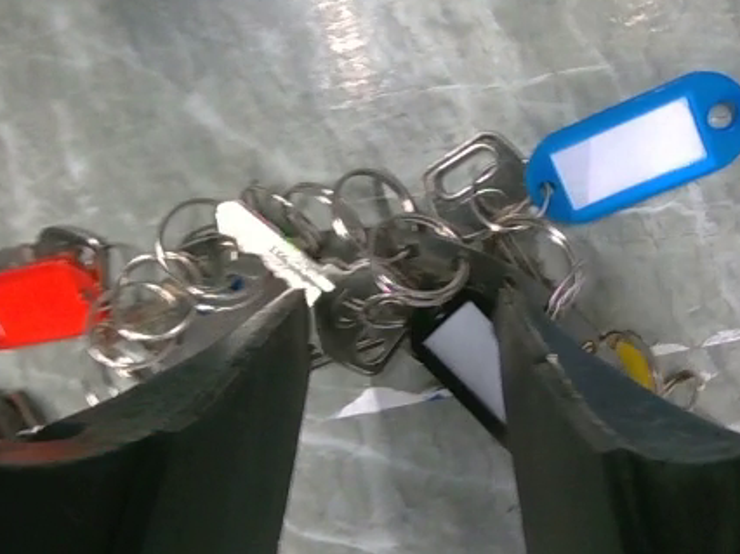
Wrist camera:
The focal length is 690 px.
If only the left half of the picture were kept, would the blue-tagged key at column 636, row 145 be cropped out?
yes
To bring the red key at column 23, row 303 toward the blue-tagged key at column 636, row 145, should the gripper drag it leftward in the image?
no
A person faces the camera. To push the red key at column 23, row 303 toward the black-tagged key at column 466, row 351, which way should they slide it, their left or right?
left
